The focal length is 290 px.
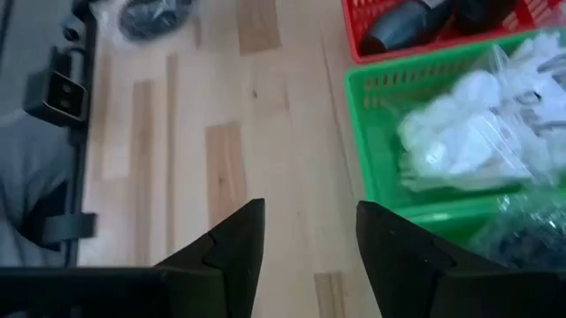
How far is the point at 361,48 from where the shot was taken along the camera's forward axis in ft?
0.81

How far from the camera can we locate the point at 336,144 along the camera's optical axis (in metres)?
0.26

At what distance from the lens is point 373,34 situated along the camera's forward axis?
23.7 centimetres

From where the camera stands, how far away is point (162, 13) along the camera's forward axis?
1.112 feet

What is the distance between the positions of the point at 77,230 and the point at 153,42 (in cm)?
22.4

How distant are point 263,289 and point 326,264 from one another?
2.24 inches

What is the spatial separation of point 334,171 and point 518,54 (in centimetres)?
15.6

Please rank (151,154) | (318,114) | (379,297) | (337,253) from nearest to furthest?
(379,297), (337,253), (318,114), (151,154)

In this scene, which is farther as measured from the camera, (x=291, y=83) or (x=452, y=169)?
(x=291, y=83)

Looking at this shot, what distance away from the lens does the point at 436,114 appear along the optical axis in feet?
0.69

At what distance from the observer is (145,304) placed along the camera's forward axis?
0.04 meters

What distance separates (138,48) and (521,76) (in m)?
0.38

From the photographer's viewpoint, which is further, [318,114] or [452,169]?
[318,114]

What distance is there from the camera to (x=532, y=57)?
0.19m

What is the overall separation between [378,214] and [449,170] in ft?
0.45

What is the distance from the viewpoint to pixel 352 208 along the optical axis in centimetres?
24.5

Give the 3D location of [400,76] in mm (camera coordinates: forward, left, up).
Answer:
(224, -92, 66)

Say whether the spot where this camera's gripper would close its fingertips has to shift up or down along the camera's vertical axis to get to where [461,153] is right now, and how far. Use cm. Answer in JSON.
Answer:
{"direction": "up", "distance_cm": 2.3}

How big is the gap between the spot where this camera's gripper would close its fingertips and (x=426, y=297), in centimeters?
5.2

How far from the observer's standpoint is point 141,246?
27.4 centimetres

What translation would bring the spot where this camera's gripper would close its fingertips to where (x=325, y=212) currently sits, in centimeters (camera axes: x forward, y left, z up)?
(14.0, -2.7, -2.7)

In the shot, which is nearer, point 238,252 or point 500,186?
point 238,252

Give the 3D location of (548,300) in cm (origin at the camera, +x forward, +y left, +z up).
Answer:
(3.7, -3.4, -1.8)

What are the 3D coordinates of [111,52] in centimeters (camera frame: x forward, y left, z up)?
(35.2, 21.1, 13.3)

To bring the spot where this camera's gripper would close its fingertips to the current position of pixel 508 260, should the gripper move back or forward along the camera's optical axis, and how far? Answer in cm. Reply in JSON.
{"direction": "forward", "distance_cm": 5.3}

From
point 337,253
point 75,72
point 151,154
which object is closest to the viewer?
point 337,253

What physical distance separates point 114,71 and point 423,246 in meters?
0.38
